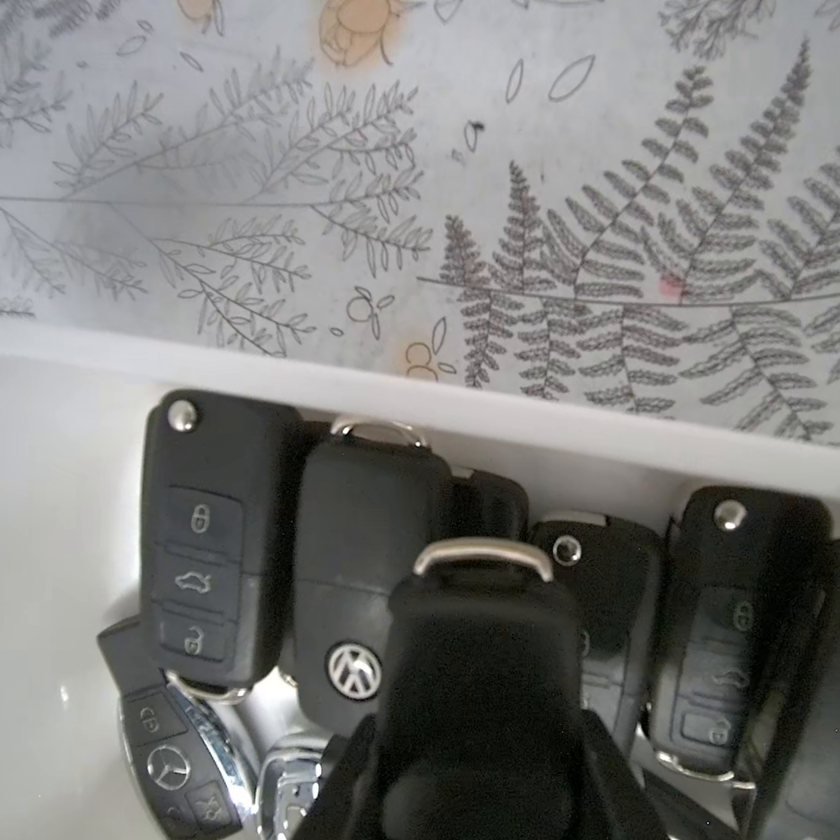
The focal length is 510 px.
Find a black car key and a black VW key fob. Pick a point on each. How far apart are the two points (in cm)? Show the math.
Black car key: at (608, 553), depth ≈ 11.6 cm
Black VW key fob: at (222, 446), depth ≈ 11.1 cm
Offset in the image plane ≈ 8.9 cm
Depth offset = 11.6 - 11.1 = 0.5 cm
Total distance = √(offset in the image plane² + depth offset²) = √(8.9² + 0.5²) = 8.9 cm
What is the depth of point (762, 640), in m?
0.11
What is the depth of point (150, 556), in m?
0.12
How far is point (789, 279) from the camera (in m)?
0.12
